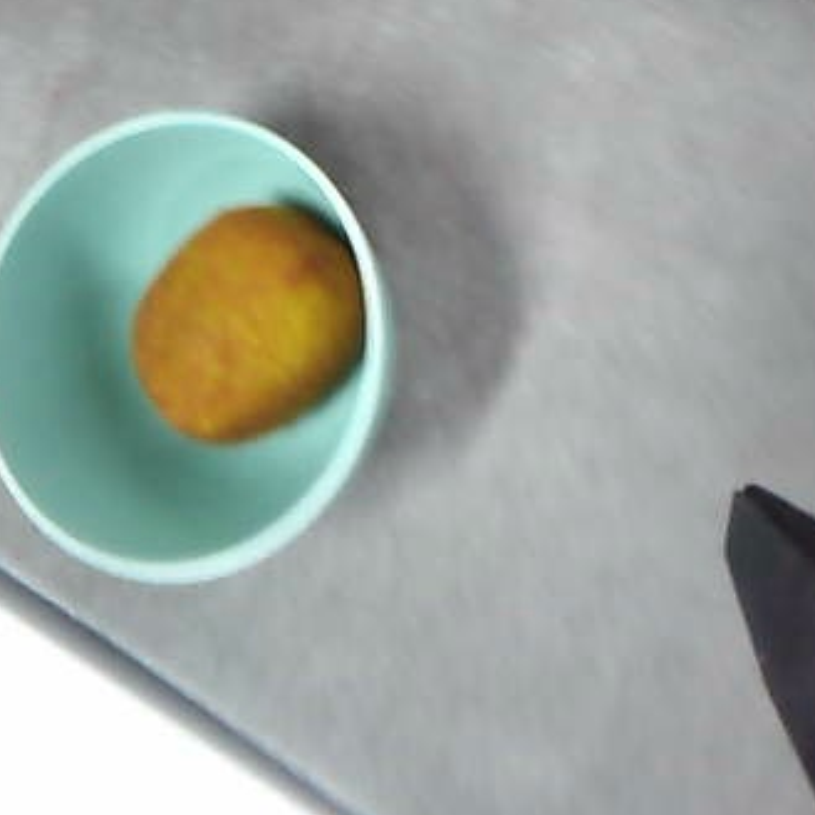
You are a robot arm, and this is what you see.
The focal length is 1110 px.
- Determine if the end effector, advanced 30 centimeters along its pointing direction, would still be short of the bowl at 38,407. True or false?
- false
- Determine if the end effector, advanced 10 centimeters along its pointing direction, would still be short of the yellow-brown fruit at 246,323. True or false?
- true
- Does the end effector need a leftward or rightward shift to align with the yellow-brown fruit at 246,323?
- left
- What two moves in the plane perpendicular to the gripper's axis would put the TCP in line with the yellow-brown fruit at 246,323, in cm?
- left by 1.9 centimeters, down by 4.9 centimeters
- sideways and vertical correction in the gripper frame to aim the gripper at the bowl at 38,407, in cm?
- left by 8.0 centimeters, down by 8.3 centimeters
